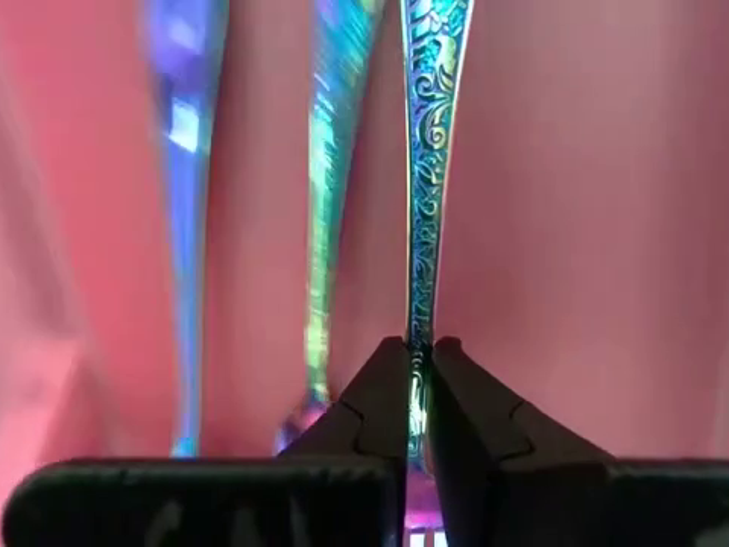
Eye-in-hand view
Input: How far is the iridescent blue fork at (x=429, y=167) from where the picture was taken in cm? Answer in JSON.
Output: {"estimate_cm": 9.4}
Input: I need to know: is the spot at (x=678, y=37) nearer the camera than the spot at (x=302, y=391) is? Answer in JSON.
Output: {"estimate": true}
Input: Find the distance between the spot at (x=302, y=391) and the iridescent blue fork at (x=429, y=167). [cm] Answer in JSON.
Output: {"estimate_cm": 6.8}
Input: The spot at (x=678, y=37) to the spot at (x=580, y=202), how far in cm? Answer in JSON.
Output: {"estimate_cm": 3.2}
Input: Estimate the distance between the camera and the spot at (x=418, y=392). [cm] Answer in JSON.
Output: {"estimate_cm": 9.7}
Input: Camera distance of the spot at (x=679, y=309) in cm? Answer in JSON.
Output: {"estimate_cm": 10.0}
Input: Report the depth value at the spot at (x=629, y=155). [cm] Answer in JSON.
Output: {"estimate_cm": 9.3}
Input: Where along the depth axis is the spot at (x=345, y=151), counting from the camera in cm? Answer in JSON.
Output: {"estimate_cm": 10.6}
